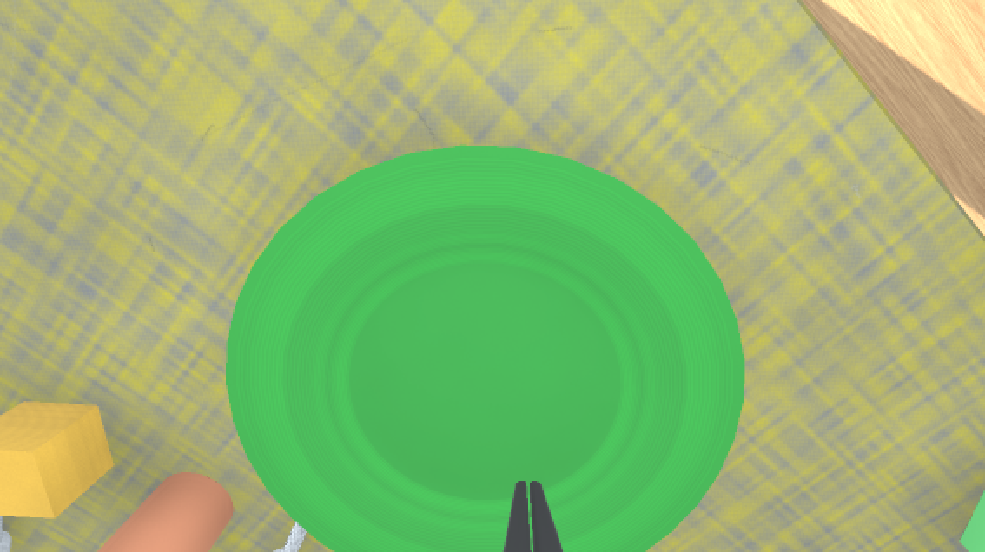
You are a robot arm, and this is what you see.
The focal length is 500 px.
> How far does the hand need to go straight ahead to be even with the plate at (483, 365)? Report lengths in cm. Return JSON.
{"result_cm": 7.0}
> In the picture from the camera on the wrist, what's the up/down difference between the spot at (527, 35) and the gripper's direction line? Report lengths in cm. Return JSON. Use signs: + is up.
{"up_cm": 9.5}
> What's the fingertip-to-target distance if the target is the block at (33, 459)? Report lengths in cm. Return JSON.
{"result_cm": 17.3}
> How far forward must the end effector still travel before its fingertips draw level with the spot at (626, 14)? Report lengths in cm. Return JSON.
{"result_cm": 7.8}
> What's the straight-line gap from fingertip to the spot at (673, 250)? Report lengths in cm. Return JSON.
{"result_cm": 8.3}
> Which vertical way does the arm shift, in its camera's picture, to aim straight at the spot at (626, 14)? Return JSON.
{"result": "up"}
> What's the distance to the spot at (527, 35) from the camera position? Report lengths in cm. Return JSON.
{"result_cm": 14.5}
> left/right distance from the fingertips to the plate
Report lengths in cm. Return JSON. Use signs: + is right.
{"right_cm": -1.2}
